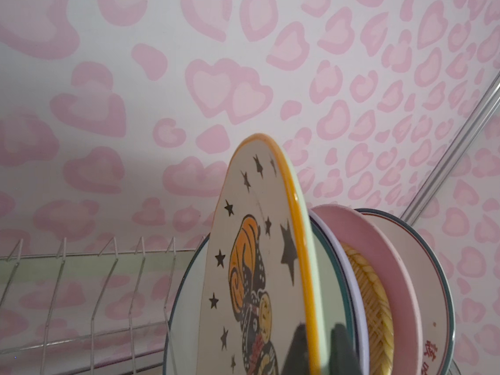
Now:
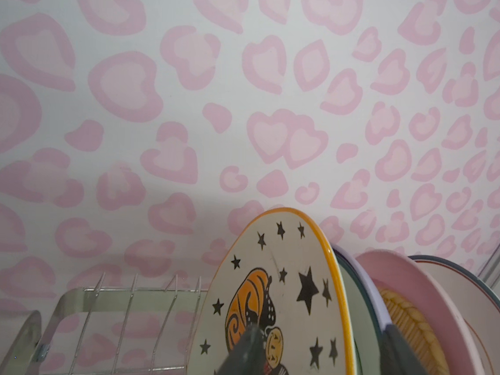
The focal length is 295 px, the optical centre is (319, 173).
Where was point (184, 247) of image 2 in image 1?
[110, 207]
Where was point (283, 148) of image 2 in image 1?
[226, 102]
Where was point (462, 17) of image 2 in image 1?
out of view
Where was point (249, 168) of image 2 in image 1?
[187, 122]
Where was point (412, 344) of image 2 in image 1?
[357, 284]
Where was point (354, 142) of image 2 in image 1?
[299, 100]
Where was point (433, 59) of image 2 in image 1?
[376, 22]
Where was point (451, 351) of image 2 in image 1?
[392, 286]
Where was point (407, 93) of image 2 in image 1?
[350, 54]
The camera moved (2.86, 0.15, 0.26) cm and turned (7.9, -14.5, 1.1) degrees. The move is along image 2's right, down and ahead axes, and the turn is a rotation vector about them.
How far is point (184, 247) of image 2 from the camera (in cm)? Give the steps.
In image 1: (110, 207)
Lens distortion: small
Without the rotation = (110, 207) rotated by (-7.9, 14.5, -1.1) degrees = (204, 245)
Disparity in x = 204 - 184 = 20 px
Pixels from centre = 204 - 319 = -115 px
Depth = (focal length * move right - pixels from centre * move ahead) / disparity = (295 * 2.86 - (-115) * 0.26) / 20 = (843.7 - (-29.9)) / 20 = 873.6 / 20 = 43.7 cm
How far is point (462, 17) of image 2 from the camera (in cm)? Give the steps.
In image 1: out of view, so can't triangulate
Depth ~ 43.3 cm
